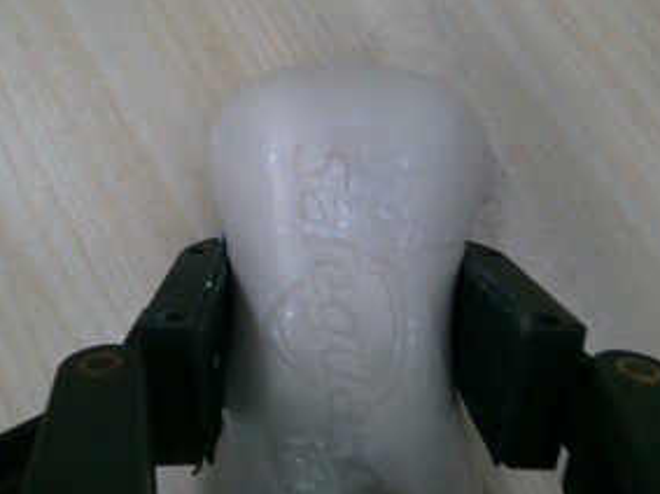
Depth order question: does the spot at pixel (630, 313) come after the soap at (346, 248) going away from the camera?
yes
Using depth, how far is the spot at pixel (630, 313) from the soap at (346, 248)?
3.1 inches
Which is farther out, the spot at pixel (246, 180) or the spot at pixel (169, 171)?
the spot at pixel (169, 171)
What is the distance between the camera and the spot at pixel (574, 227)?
4.5 inches
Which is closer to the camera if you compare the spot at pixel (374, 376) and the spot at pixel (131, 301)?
the spot at pixel (374, 376)
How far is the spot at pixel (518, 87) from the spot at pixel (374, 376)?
3.1 inches
